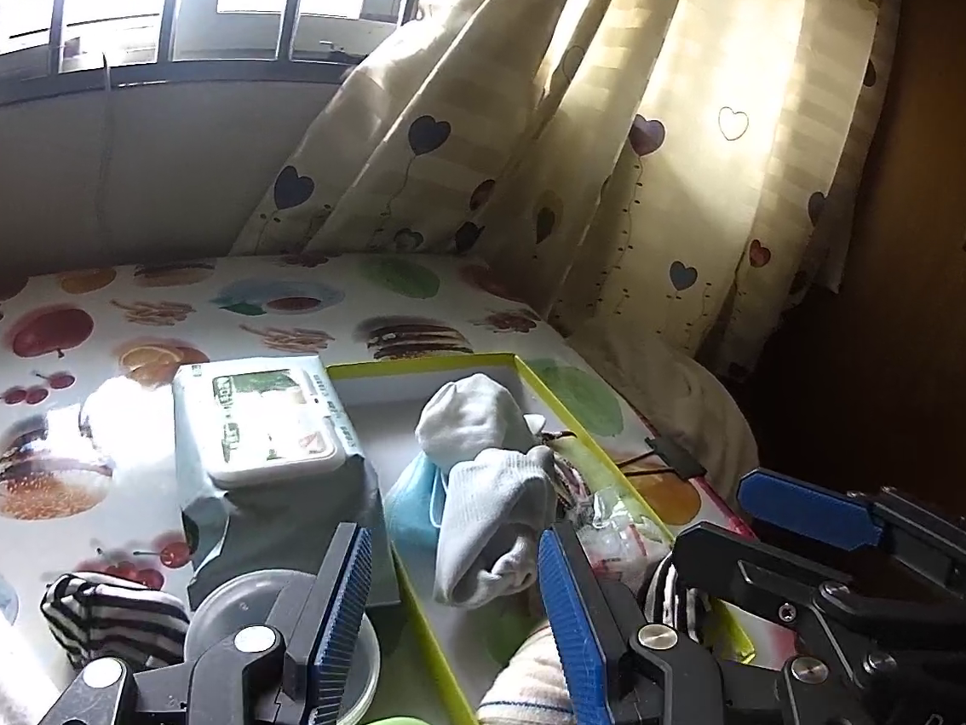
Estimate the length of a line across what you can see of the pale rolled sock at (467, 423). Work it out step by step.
Actual span: about 6.2 cm
Endpoints: (417, 441), (518, 406)
Span in pixels = sqrt((518 - 417)^2 + (441 - 406)^2) = 107 px
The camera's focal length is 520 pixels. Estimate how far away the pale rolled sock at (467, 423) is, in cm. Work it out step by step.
Distance from the camera = focal length * actual span / span in pixels = 520 * 6.2 / 107 = 30.1 cm
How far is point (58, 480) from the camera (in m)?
0.26
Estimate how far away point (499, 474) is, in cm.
24.5
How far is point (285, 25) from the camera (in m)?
0.45
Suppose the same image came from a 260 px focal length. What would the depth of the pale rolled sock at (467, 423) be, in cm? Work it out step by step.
Distance from the camera = focal length * actual span / span in pixels = 260 * 6.2 / 107 = 15.1 cm
